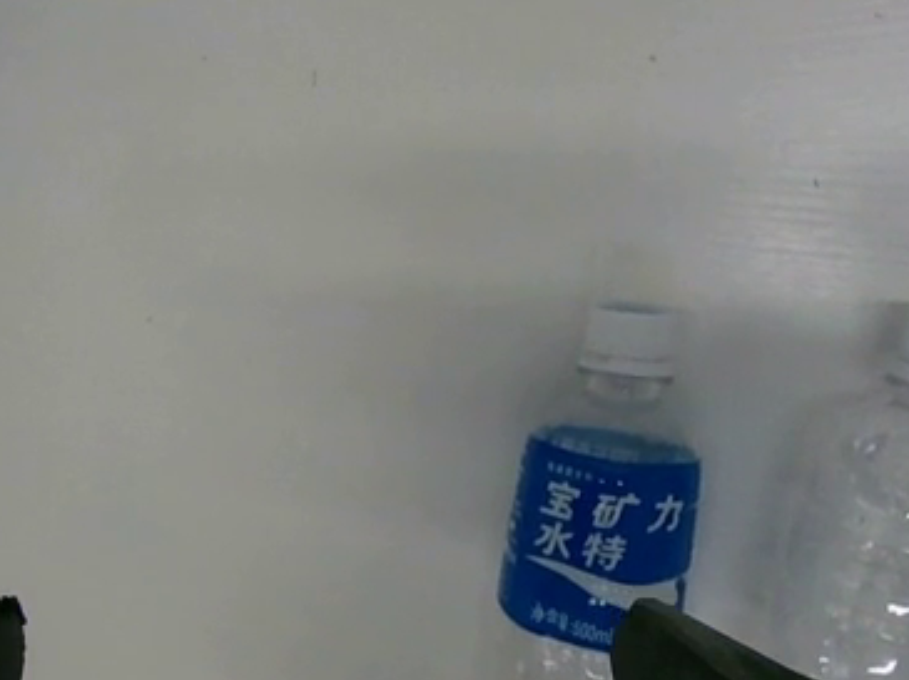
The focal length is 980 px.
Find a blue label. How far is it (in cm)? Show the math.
Position in the image: (601, 516)
Edge pixels: (585, 645), (615, 433)
Size in pixels = √((615 - 585)² + (645 - 433)²) = 214 px
Physical size ≈ 7.3 cm
Distance from the camera = focal length · physical size / size in pixels = 980 · 7.3 / 214 = 33.4 cm
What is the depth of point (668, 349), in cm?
32.7
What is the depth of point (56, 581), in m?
0.539
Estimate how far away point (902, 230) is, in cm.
31.7
